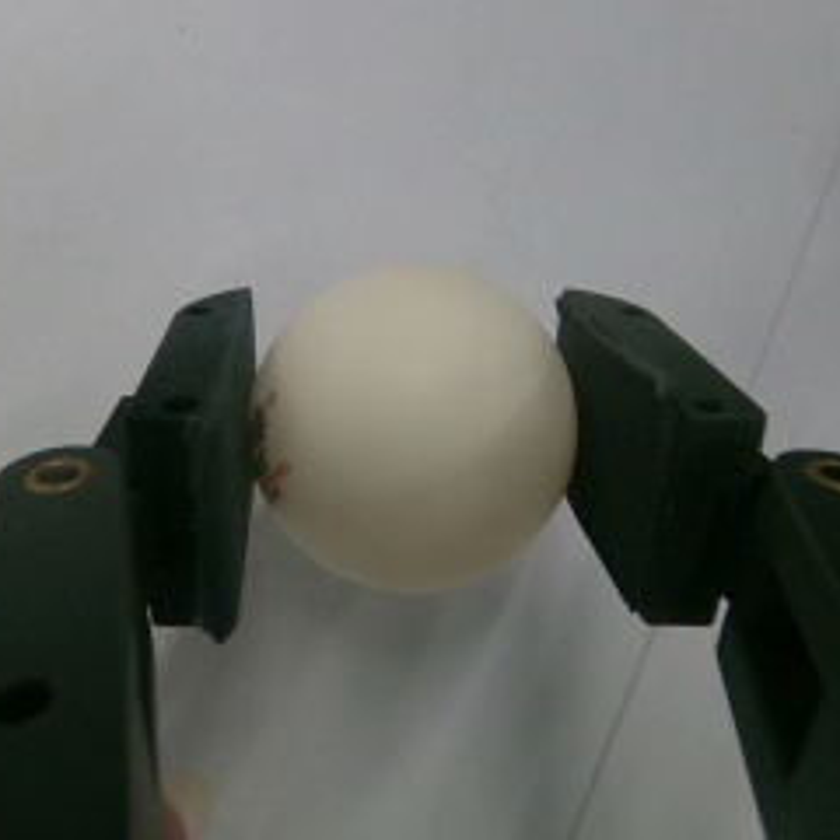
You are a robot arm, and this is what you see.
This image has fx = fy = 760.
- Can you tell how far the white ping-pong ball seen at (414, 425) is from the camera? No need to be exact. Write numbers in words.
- eight centimetres
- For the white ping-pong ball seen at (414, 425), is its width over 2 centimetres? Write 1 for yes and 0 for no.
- 1
